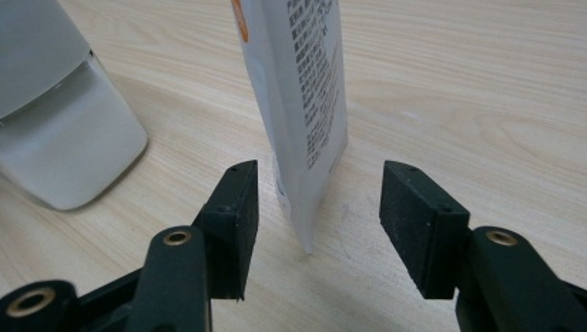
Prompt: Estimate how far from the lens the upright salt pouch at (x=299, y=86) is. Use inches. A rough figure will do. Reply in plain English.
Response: The z-distance from the camera to the upright salt pouch at (x=299, y=86) is 4 in.

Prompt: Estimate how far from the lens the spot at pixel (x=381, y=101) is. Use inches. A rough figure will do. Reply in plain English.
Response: The z-distance from the camera to the spot at pixel (x=381, y=101) is 8 in.

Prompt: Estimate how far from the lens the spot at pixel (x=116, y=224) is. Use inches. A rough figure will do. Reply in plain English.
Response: The z-distance from the camera to the spot at pixel (x=116, y=224) is 7 in.

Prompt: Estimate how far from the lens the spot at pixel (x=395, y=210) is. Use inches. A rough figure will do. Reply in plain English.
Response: The z-distance from the camera to the spot at pixel (x=395, y=210) is 4 in.

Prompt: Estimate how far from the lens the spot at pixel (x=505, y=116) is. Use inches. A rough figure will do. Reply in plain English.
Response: The z-distance from the camera to the spot at pixel (x=505, y=116) is 7 in.

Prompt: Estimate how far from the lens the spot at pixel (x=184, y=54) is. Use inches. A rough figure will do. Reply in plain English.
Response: The z-distance from the camera to the spot at pixel (x=184, y=54) is 11 in.

